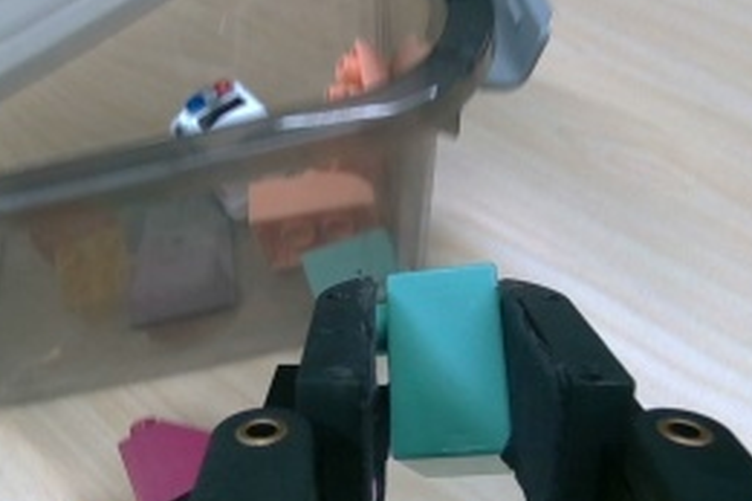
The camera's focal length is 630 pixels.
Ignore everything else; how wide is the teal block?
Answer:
18mm
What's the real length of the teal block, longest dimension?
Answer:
31mm
